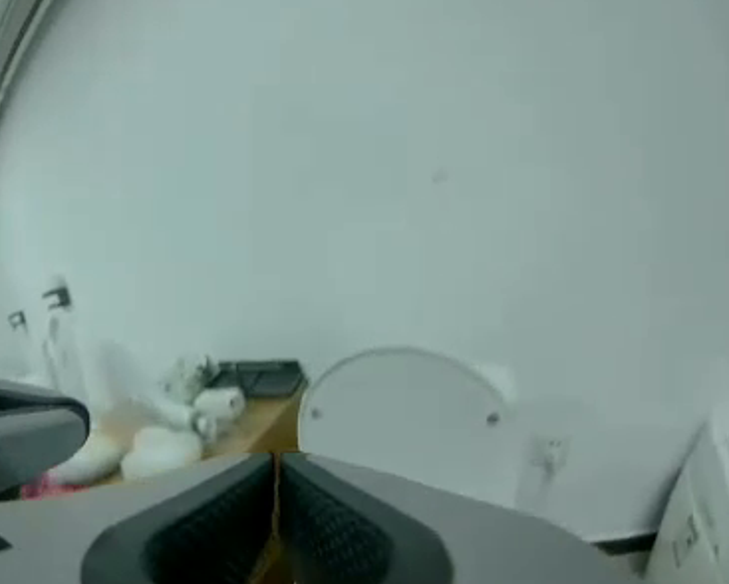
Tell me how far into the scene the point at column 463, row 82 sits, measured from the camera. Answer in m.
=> Approximately 0.527 m.
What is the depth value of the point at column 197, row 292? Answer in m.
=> Approximately 0.795 m.
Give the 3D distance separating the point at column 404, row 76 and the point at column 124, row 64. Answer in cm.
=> Approximately 97.8 cm.
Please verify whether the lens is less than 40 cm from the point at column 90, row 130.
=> No.
